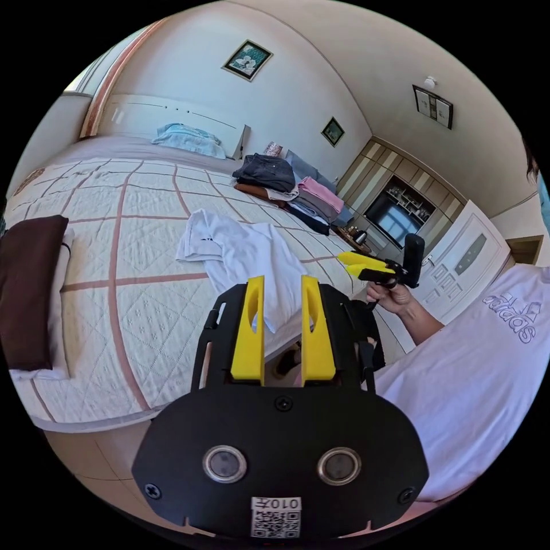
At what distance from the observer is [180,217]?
35.4 cm

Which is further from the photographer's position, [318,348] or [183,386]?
[183,386]

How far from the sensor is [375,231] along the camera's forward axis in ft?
11.355

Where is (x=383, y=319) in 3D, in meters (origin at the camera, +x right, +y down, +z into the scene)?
(1.671, 0.601, 2.174)

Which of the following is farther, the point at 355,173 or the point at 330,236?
the point at 355,173

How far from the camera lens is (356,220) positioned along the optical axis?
3.697m

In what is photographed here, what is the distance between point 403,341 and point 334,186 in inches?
145.23

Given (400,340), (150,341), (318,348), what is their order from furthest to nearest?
1. (400,340)
2. (150,341)
3. (318,348)

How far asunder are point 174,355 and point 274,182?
877mm

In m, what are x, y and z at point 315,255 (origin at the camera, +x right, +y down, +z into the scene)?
(0.150, -0.099, 0.614)

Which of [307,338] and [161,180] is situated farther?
[161,180]

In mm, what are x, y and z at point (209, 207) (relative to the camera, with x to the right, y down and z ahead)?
(-225, -245, 473)

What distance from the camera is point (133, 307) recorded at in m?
0.170

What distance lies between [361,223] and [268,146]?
2.870 meters

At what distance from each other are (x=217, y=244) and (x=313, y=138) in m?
3.401

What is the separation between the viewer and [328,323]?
8.3cm

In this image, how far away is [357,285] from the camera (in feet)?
2.394

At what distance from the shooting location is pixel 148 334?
16.6cm

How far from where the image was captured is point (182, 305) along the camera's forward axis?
21.9cm

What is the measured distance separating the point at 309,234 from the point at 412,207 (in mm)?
4270

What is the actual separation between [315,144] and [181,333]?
3.688 m

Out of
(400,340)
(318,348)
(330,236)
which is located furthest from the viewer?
(400,340)

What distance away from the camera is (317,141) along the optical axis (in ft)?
7.887
